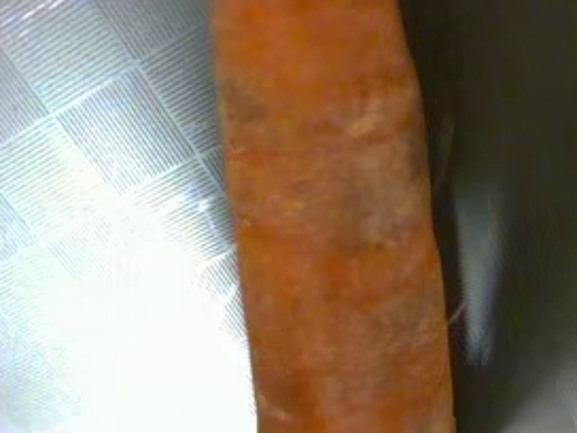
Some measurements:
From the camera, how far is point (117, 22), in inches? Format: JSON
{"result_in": 3.1}
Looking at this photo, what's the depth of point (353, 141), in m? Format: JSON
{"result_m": 0.068}
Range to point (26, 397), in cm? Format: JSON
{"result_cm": 10.3}
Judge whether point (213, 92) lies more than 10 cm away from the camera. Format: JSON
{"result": false}
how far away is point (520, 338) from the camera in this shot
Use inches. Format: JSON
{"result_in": 3.5}
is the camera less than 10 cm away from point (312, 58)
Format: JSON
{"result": true}
